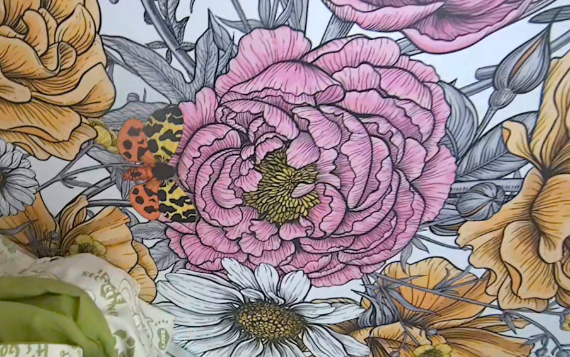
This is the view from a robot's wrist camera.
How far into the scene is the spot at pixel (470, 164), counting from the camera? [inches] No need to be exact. 22 inches from the camera.
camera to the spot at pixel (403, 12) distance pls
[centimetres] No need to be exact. The spot at pixel (403, 12) sits about 46 centimetres away.
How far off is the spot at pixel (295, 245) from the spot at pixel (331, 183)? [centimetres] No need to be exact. roughly 10 centimetres
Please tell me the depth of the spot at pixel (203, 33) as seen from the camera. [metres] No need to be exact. 0.44 metres.
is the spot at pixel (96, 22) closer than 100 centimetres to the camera yes
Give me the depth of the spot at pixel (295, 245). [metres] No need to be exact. About 0.59 metres.
